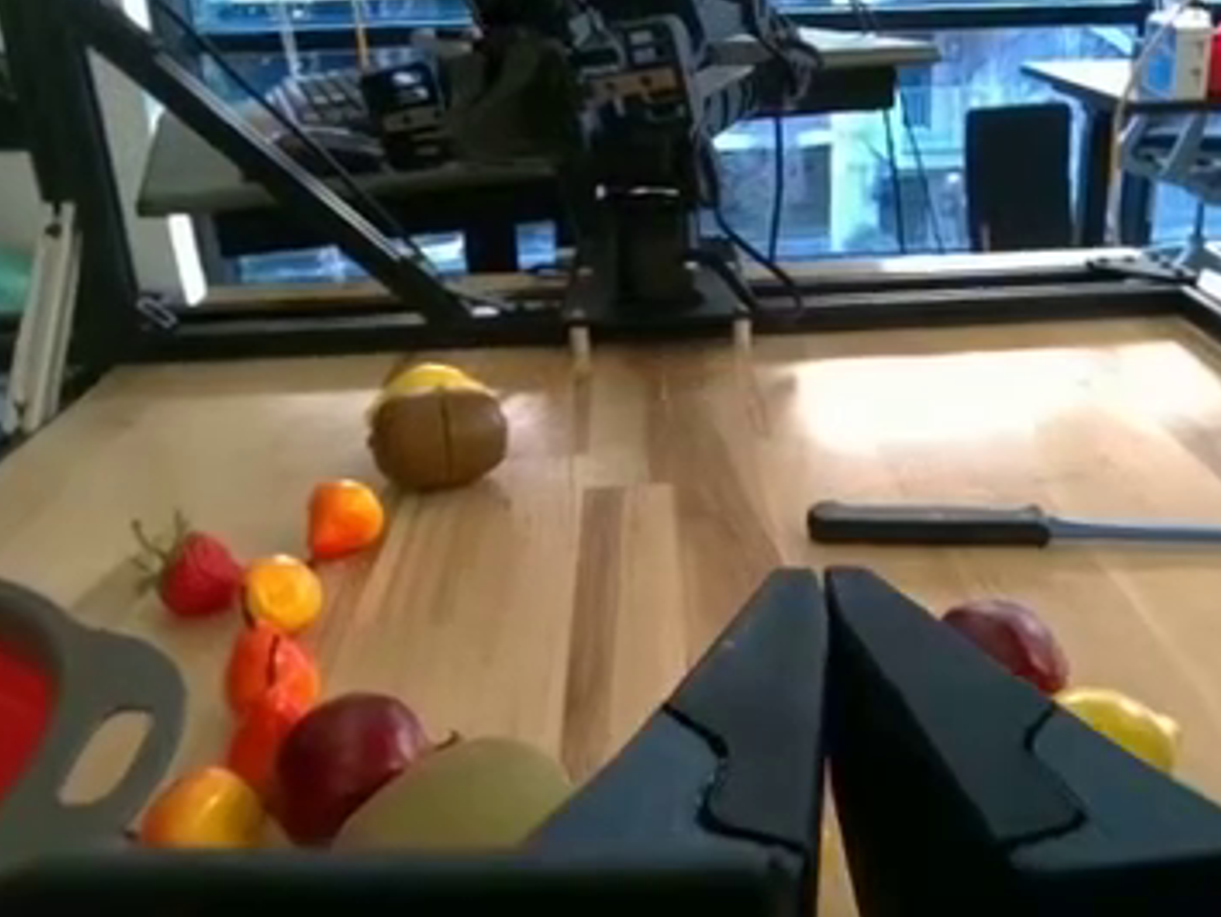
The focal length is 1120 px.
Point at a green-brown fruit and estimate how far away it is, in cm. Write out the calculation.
Position in the image: (436, 429)
Edge pixels: (370, 437), (505, 437)
Apparent size = 505 - 370 = 135 px
Actual size: about 6.4 cm
Distance from the camera = focal length * actual size / apparent size = 1120 * 6.4 / 135 = 53.1 cm
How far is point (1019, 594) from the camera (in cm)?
45.6
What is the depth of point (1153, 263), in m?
0.84
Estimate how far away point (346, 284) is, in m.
0.84
